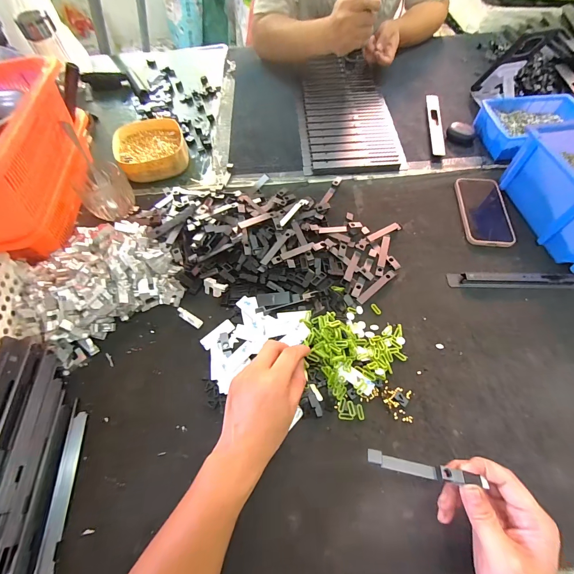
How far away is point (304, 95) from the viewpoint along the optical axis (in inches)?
28.74

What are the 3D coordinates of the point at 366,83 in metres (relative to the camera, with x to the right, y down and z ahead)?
(0.199, -0.509, 0.752)

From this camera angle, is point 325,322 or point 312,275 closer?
point 325,322

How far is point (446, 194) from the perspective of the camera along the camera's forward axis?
57.2cm

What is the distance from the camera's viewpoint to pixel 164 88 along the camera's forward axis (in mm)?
773

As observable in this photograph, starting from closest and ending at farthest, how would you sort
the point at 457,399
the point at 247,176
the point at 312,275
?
1. the point at 457,399
2. the point at 312,275
3. the point at 247,176

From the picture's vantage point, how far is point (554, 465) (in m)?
0.348

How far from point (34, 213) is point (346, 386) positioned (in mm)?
497

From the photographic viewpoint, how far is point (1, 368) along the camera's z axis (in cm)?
37.5

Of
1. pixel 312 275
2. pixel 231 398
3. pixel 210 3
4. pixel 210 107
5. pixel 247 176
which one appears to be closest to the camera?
pixel 231 398

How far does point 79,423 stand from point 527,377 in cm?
59.2

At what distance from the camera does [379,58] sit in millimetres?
713

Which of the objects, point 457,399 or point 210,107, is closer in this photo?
point 457,399

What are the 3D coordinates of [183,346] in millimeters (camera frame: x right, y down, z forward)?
(-152, 88, 447)

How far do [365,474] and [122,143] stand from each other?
2.465ft

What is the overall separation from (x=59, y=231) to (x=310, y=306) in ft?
1.442

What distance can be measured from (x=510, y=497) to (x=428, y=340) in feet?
0.643

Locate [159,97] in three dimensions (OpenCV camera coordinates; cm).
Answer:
(-31.4, -46.9, 75.4)

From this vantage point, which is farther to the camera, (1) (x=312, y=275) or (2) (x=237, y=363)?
(1) (x=312, y=275)

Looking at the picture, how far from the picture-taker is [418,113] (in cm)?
69.9

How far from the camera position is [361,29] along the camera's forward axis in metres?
0.612

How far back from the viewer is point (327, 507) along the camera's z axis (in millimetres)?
352

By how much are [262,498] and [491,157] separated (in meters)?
0.745
